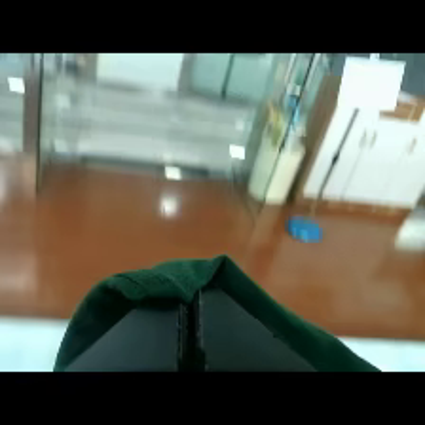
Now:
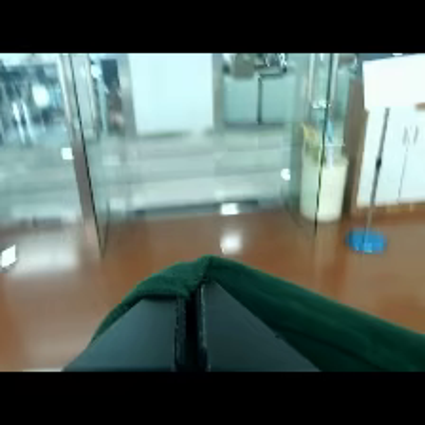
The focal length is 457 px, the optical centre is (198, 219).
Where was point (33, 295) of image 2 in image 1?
out of view
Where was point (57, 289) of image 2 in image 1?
out of view
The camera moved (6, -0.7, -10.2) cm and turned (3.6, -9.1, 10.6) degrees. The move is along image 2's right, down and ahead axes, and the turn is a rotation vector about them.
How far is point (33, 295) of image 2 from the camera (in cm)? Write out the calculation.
In image 1: out of view, so can't triangulate
Estimated depth ≈ 120.7 cm
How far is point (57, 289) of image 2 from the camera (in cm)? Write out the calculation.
In image 1: out of view, so can't triangulate
Estimated depth ≈ 122.4 cm
